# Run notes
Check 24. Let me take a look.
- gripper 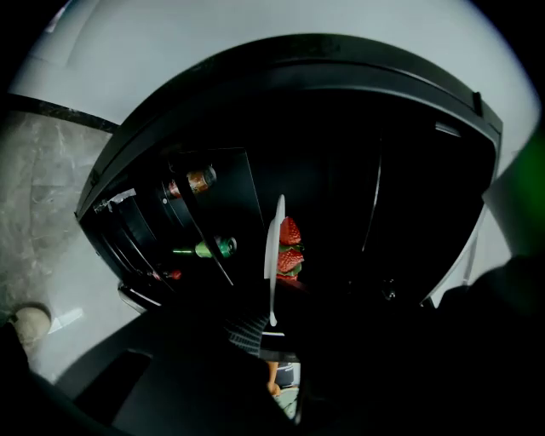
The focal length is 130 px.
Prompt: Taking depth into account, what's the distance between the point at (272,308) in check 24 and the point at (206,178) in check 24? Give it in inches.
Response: 11.4 in

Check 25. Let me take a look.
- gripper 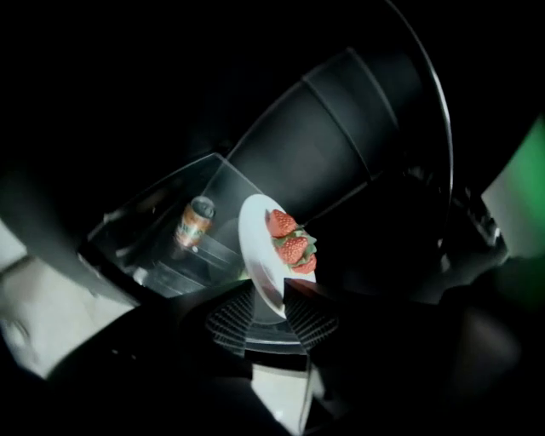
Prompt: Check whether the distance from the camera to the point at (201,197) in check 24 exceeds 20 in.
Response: no

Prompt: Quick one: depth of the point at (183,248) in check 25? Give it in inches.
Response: 10.0 in

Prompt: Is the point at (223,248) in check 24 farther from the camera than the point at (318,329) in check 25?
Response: yes

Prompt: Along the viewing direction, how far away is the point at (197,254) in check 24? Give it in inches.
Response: 13.8 in

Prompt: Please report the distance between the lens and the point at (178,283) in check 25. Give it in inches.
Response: 9.1 in

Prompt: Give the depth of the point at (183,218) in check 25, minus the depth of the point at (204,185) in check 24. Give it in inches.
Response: -2.4 in

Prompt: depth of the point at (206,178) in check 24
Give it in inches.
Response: 10.8 in

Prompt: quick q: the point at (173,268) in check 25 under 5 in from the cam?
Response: no

